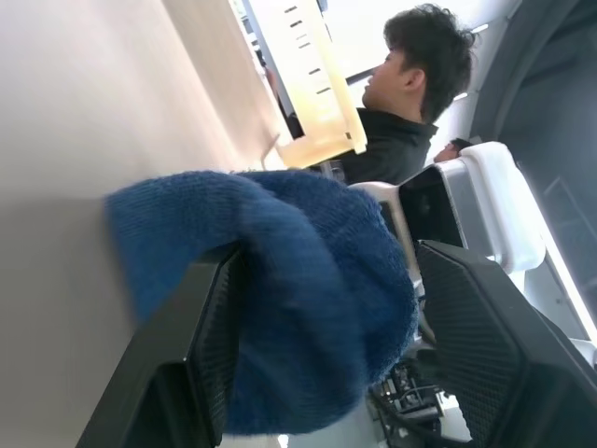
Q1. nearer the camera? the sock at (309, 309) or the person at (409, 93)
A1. The sock.

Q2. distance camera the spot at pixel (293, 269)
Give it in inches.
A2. 3.7 in.

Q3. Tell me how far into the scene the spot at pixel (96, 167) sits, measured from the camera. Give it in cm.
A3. 12.3 cm.

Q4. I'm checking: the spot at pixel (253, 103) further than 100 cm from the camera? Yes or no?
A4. No.

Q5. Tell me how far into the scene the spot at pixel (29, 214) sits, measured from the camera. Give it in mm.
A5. 93 mm.

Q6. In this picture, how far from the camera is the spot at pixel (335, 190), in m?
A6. 0.109 m.

